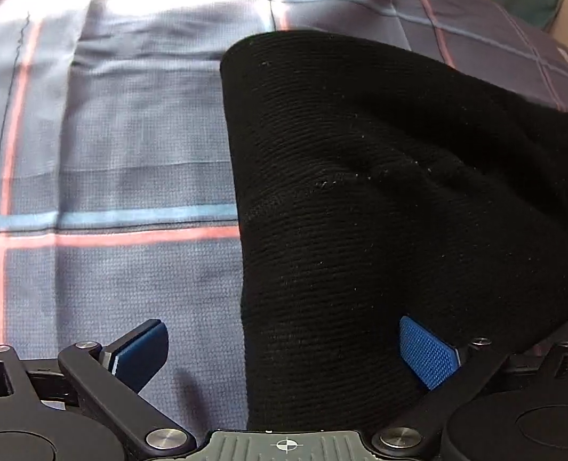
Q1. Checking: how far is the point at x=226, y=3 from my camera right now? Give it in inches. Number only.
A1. 9.1

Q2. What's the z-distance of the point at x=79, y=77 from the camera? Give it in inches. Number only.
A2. 7.4

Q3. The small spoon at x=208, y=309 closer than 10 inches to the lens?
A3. Not visible

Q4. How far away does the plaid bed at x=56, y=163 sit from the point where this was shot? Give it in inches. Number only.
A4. 6.8

